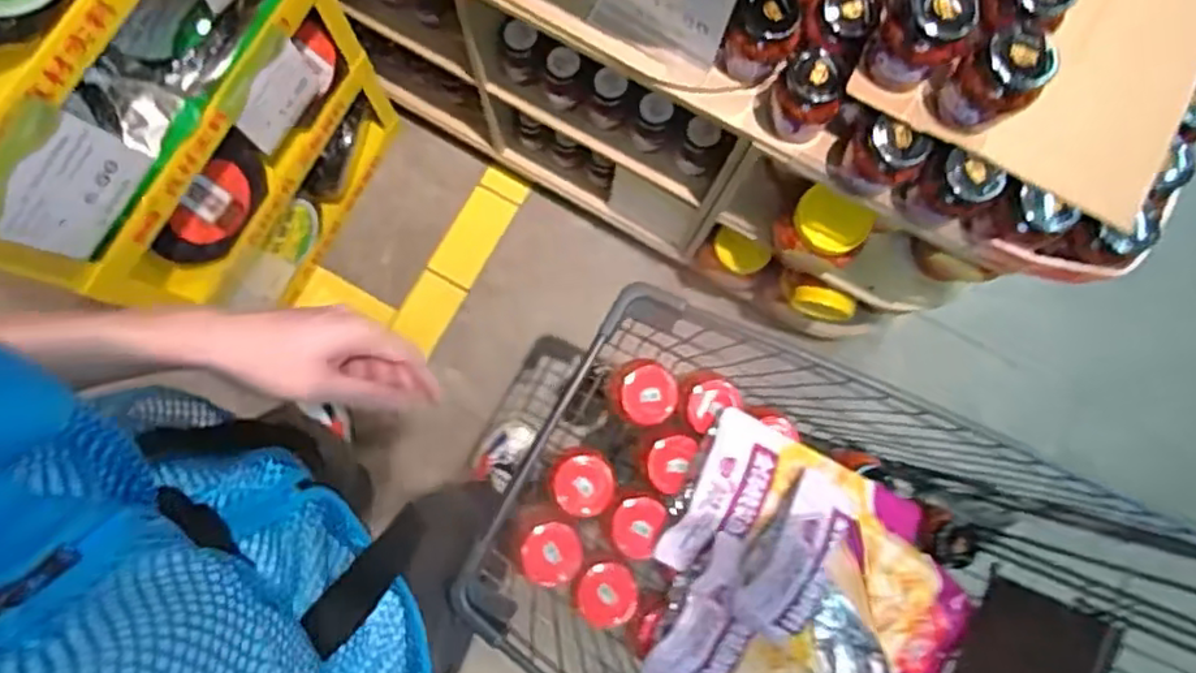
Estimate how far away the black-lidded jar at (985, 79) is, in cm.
67.3
